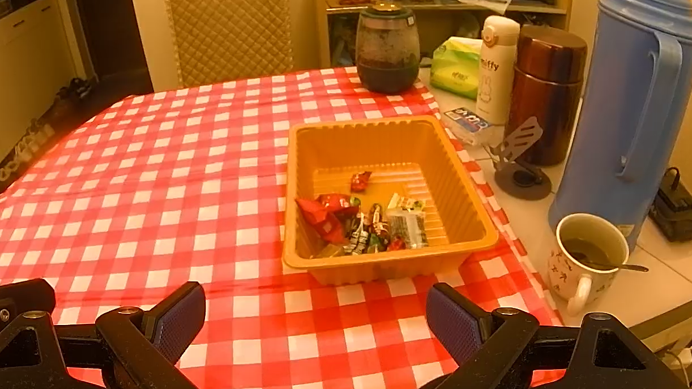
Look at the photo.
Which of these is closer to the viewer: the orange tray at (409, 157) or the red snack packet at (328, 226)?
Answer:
red snack packet
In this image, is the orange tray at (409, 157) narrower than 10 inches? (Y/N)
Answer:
Y
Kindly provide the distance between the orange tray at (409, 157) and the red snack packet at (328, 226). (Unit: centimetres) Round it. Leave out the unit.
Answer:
22
